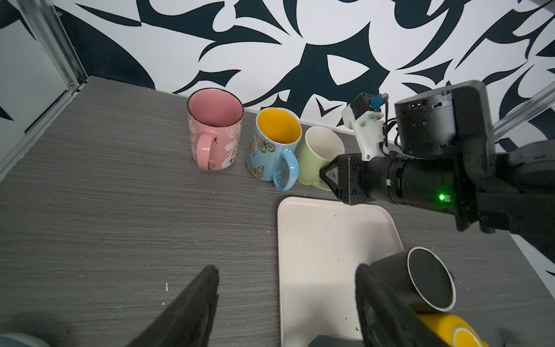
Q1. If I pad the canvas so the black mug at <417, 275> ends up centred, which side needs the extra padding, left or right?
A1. right

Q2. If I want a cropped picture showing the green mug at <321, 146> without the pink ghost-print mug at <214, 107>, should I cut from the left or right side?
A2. left

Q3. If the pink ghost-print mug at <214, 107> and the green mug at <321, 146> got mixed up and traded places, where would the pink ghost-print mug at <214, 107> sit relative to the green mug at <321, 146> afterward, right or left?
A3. right

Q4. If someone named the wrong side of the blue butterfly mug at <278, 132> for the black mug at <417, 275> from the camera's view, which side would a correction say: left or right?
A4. right

